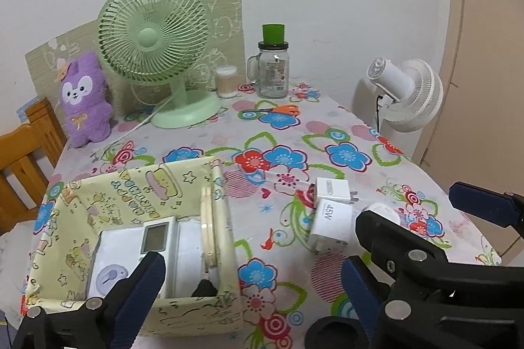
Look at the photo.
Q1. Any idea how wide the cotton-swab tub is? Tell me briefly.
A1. I'd put it at 6.3 cm.

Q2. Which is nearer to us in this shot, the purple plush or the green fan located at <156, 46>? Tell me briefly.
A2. The green fan is closest.

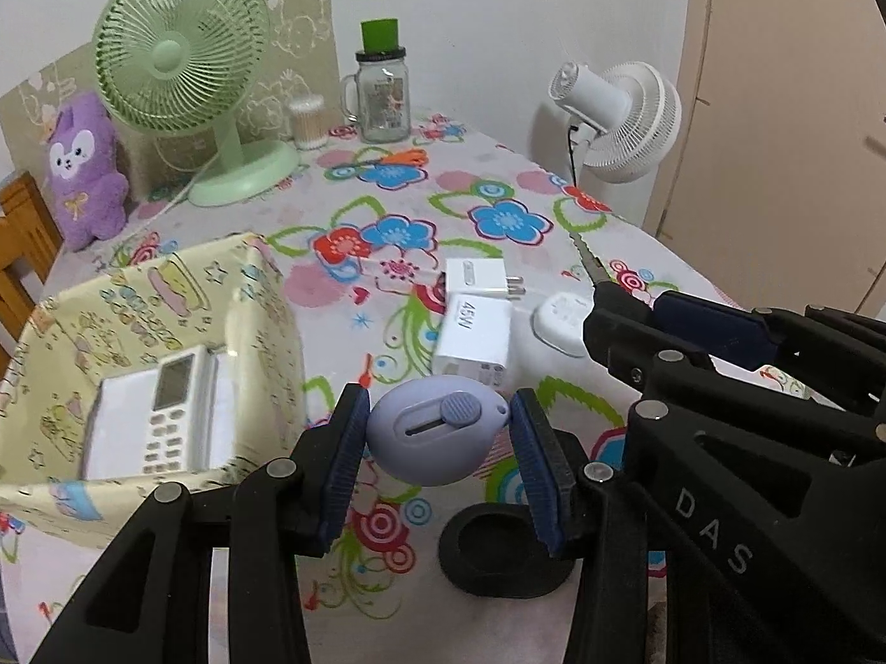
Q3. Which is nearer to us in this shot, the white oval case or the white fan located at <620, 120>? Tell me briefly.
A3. The white oval case is closest.

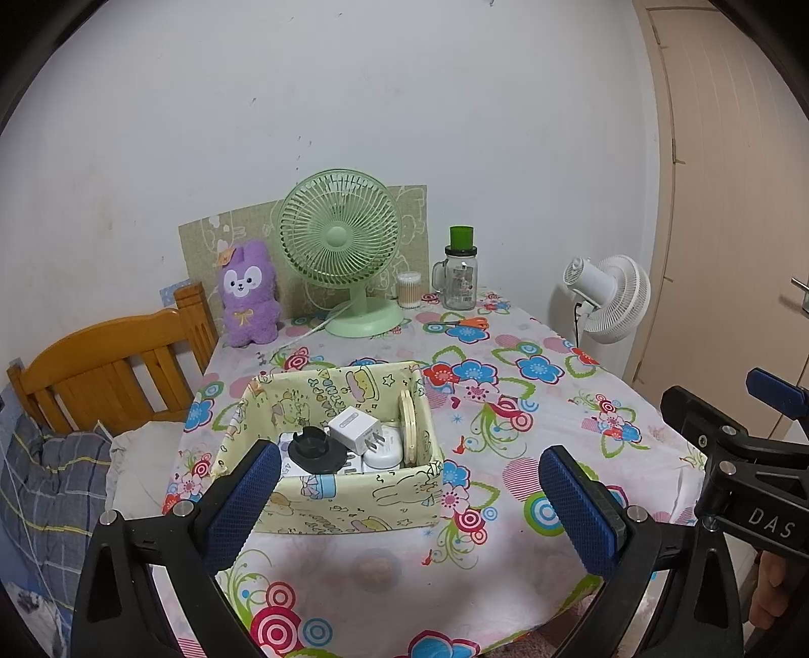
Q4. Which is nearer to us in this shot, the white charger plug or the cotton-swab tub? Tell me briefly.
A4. The white charger plug is closest.

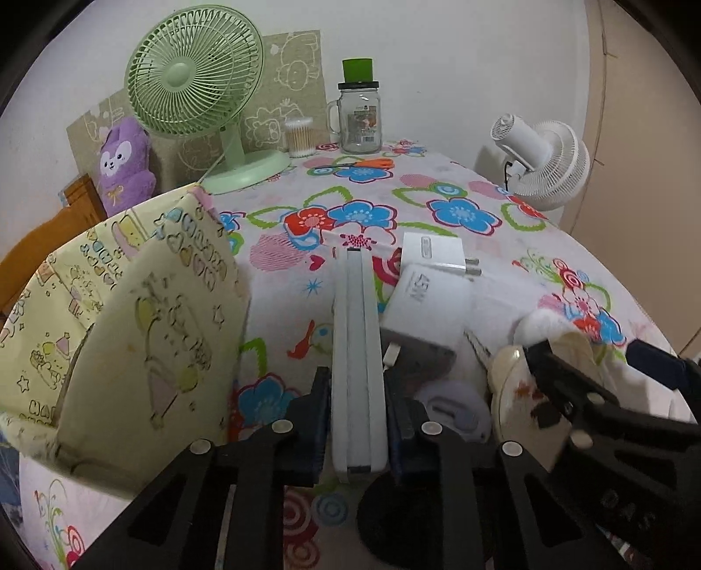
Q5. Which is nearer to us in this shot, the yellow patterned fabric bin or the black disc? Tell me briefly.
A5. The yellow patterned fabric bin is closest.

